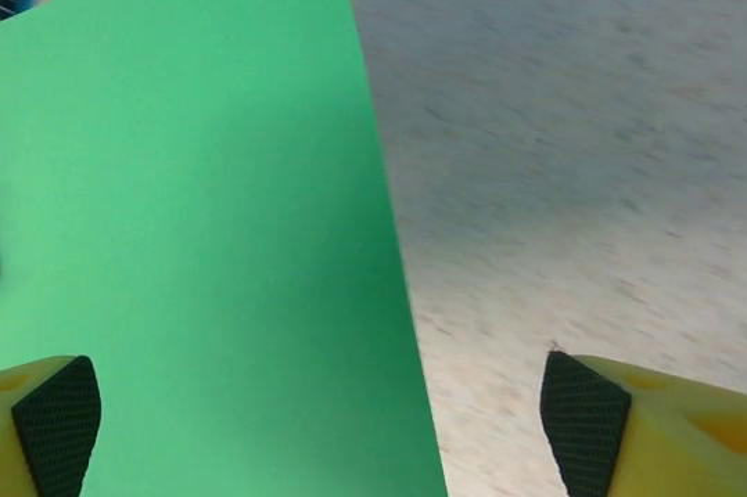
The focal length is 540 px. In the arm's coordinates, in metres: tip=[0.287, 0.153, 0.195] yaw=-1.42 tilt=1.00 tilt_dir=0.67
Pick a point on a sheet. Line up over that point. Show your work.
Sheet: pixel (172, 218)
Where the gripper would land: (587, 383)
Gap right in the image ≈ -0.075 m
Gap up in the image ≈ 0.050 m
Image right, in the arm's axes = (cos(yaw), sin(yaw)) = (cos(-1.42), sin(-1.42)) = (0.150, -0.989)
Image up, in the arm's axes = (-sin(yaw), cos(yaw)) = (0.989, 0.150)
Move = gap right · image right + gap up · image up = -0.075 · (0.150, -0.989) + 0.050 · (0.989, 0.150) = (0.038, 0.082) m
New position = tip + move = (0.287, 0.153) + (0.038, 0.082) = (0.325, 0.235) m
Distance to move = √(0.038² + 0.082²) = 0.090 m
Lined up to begin with (within 0.02 m)? 0.090 ≥ 0.02, so no
